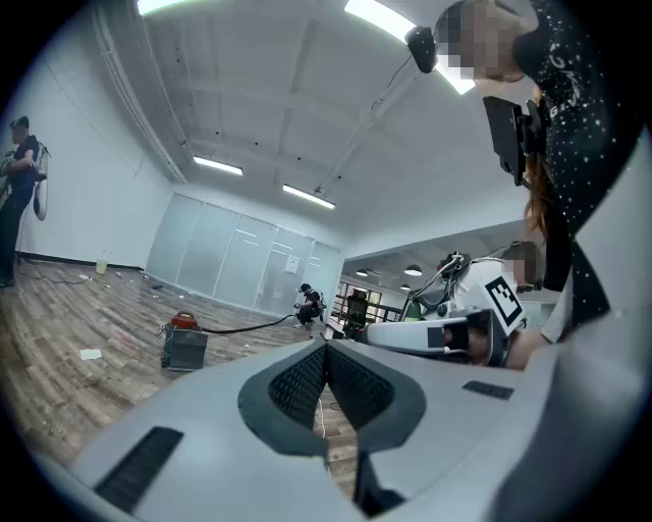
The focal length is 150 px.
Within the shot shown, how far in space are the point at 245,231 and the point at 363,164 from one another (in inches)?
137.14

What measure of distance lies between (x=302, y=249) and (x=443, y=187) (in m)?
3.74

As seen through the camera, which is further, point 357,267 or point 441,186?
point 357,267

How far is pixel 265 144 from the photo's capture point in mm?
3018

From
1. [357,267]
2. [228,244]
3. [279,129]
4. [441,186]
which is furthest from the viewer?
[357,267]

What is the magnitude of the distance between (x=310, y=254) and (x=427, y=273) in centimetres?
525.9

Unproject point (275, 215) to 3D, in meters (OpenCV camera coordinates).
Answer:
(-1.447, -1.334, 4.270)

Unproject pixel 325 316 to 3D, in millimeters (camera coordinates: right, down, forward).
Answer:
(10, 1699, 4551)

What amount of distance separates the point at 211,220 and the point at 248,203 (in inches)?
45.10

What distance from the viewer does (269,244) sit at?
163.09 inches

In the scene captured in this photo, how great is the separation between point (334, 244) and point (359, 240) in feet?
2.60

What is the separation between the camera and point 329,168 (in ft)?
11.34

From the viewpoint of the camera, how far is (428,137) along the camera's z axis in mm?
2072

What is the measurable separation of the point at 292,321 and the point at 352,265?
4082 mm

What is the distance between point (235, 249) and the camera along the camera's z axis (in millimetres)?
3807

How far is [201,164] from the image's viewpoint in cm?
349.4

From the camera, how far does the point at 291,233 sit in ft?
14.41

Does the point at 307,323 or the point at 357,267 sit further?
the point at 357,267

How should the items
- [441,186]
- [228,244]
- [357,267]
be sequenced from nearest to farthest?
[441,186] → [228,244] → [357,267]

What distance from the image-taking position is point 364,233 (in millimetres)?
4294

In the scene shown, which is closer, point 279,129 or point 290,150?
point 279,129

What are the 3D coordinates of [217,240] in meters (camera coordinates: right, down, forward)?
(-2.911, -0.574, 3.647)

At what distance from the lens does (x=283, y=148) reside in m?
3.10
